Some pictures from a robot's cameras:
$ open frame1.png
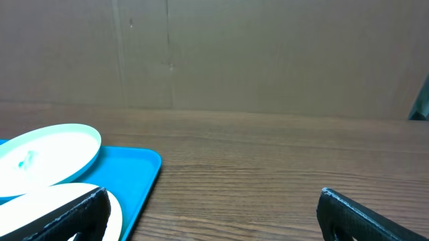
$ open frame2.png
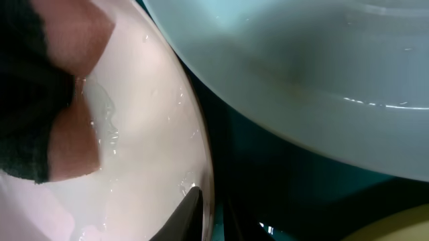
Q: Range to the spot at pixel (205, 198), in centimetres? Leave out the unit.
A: 9.9
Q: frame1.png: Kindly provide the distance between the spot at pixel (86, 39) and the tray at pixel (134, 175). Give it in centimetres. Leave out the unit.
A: 43.9
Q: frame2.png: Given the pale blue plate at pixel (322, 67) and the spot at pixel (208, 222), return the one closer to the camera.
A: pale blue plate at pixel (322, 67)
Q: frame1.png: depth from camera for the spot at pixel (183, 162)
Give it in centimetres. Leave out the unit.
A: 41.4
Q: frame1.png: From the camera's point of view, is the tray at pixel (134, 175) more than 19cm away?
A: Yes
